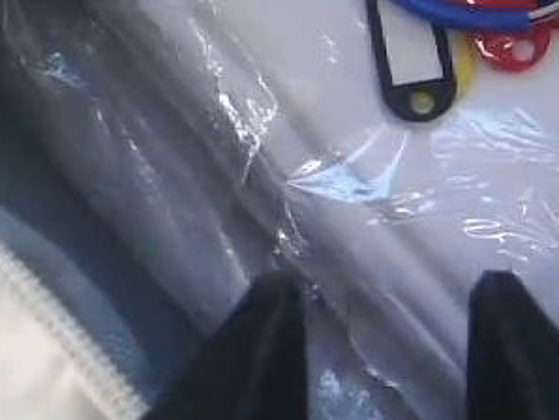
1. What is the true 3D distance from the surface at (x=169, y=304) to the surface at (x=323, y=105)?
0.065 metres
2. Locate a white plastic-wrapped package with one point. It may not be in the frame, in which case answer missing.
(x=528, y=173)
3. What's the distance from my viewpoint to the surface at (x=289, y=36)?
0.251 metres
